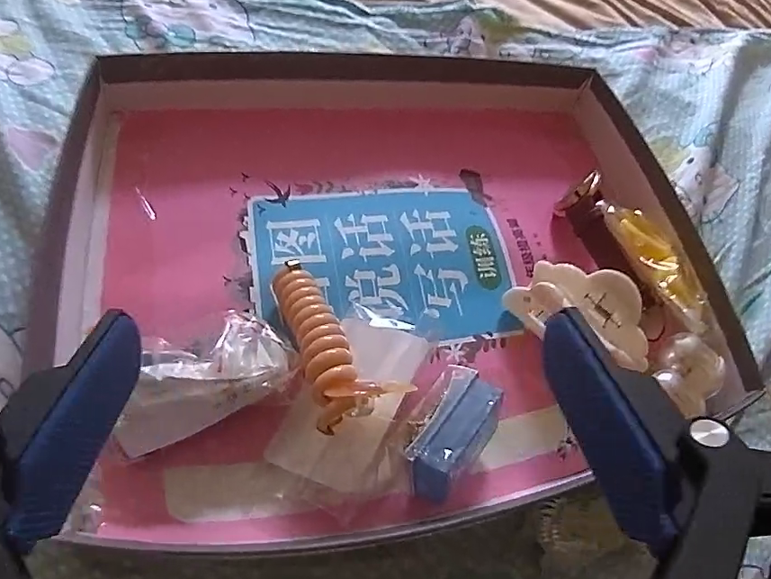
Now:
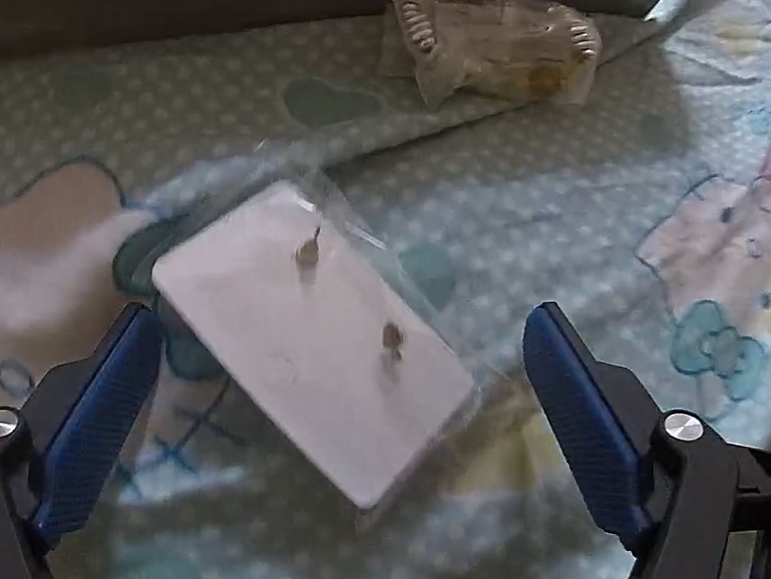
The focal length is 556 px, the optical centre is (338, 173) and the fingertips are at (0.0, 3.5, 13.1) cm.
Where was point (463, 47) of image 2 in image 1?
[579, 529]
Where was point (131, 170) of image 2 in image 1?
out of view
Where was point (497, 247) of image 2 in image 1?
out of view
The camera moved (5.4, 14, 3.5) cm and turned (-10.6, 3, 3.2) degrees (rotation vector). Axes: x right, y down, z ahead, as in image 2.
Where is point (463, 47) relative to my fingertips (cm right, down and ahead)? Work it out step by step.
Same point in image 1: (579, 529)
Lens distortion: too large to triangulate
Depth by eye ~ 15.7 cm
Right of the camera ~ 3.7 cm
Down from the camera ~ -3.7 cm
From the fingertips = (right, down, depth) - fingertips = (3.7, -3.7, 15.7) - (0.0, 3.5, 13.1) = (3.7, -7.2, 2.6) cm
Between the fingers? no
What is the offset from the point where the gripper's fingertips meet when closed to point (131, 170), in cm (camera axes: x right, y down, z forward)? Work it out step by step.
Same point in image 1: out of view, so can't triangulate
Depth by eye ~ 13.1 cm
Right of the camera ~ -5.1 cm
Down from the camera ~ -0.1 cm
From the fingertips = (right, down, depth) - fingertips = (-5.1, -0.1, 13.1) - (0.0, 3.5, 13.1) = (-5.1, -3.6, 0.0) cm
Between the fingers? no
